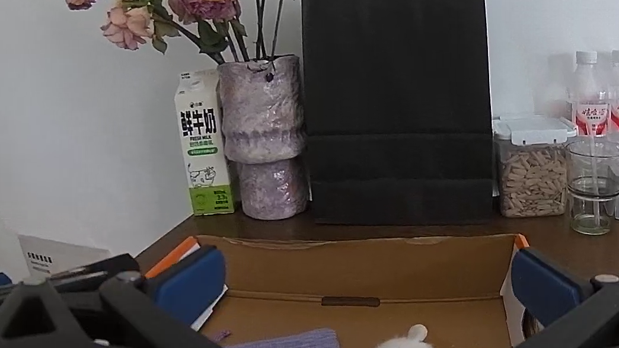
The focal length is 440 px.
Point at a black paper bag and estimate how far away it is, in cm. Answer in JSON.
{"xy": [396, 85], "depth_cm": 57.5}
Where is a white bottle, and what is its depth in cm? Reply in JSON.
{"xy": [587, 95], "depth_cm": 59.1}
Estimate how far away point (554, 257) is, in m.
0.47
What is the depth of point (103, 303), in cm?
7.5
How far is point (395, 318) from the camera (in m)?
0.39
